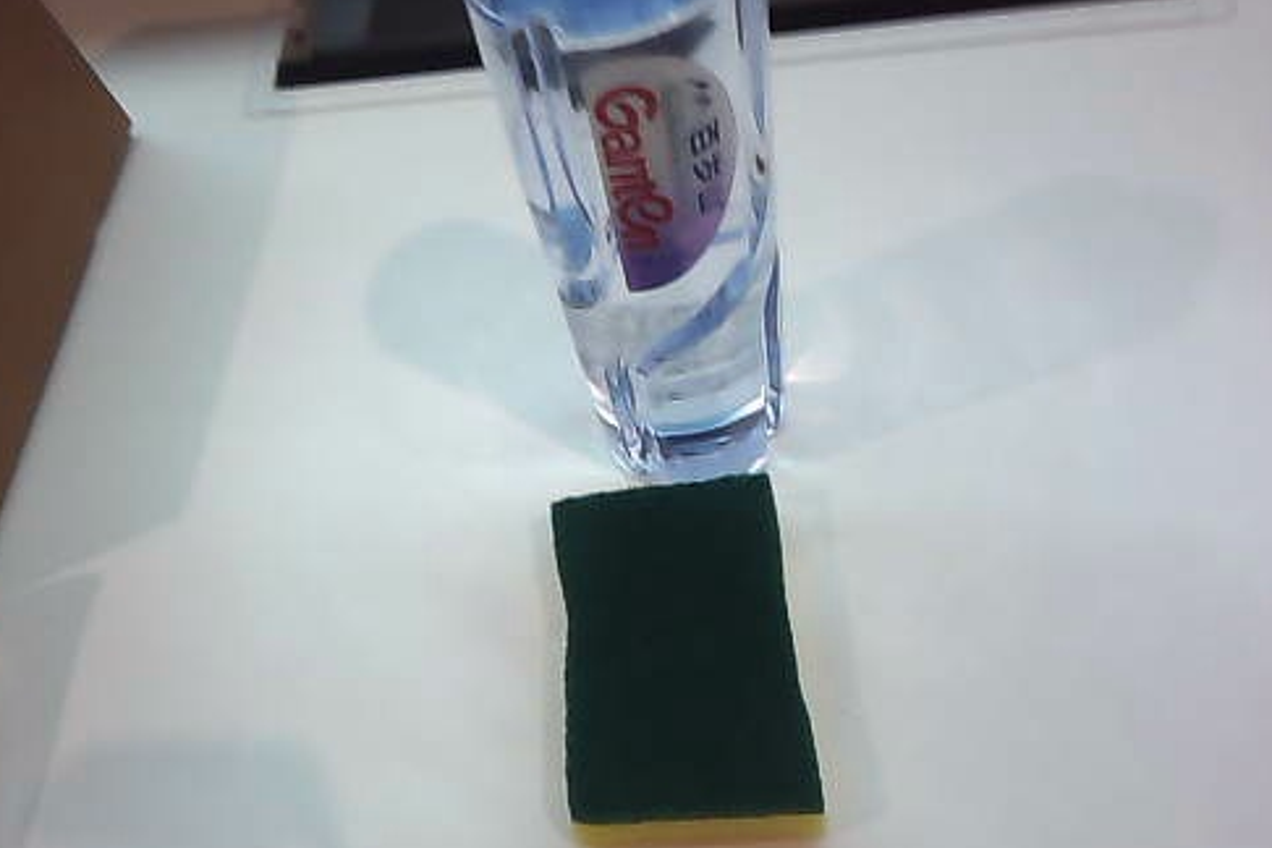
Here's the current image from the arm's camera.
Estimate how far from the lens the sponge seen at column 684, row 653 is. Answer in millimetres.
344 millimetres
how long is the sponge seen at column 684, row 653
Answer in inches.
4.0 inches
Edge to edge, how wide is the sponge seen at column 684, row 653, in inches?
2.6 inches
